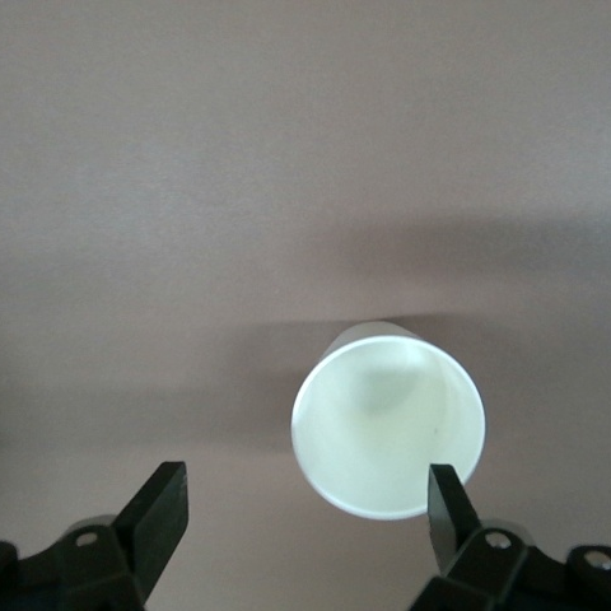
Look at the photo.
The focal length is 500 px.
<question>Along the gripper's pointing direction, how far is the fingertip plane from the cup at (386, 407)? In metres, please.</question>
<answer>0.112</answer>
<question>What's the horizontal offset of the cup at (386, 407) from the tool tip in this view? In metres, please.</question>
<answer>right 0.037</answer>
